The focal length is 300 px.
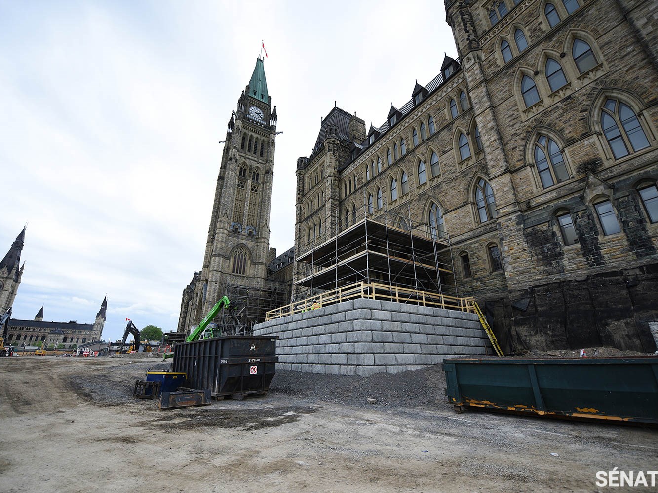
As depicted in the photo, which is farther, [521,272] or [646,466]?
[521,272]

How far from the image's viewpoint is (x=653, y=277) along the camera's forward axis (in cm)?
1056

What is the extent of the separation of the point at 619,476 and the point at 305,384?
1029cm

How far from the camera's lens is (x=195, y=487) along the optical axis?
3.19 m

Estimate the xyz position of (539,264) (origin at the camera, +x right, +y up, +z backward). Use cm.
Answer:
(944, -79, -1382)

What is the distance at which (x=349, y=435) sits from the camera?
5592 mm

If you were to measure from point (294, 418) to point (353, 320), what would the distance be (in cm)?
550

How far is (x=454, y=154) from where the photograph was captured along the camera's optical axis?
783 inches

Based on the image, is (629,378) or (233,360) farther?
(233,360)

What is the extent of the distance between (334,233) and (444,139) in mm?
12182

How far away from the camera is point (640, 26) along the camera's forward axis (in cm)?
1248

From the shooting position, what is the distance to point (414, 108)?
23.4 metres

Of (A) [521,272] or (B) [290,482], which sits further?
(A) [521,272]

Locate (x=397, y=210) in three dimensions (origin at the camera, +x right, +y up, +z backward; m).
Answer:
(5.20, 2.76, -23.16)

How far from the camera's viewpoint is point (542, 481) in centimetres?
343

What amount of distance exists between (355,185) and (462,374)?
22.5 metres

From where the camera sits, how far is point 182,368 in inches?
489

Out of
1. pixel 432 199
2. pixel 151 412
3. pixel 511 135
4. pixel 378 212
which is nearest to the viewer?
pixel 151 412

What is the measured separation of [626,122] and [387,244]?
35.9 feet

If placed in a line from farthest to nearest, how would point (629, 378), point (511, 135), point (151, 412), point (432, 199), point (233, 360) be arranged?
point (432, 199) → point (511, 135) → point (233, 360) → point (151, 412) → point (629, 378)

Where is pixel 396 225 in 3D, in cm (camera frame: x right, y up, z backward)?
(504, 164, -2294)

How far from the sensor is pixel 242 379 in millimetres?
10168

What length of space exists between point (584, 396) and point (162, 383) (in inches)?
474
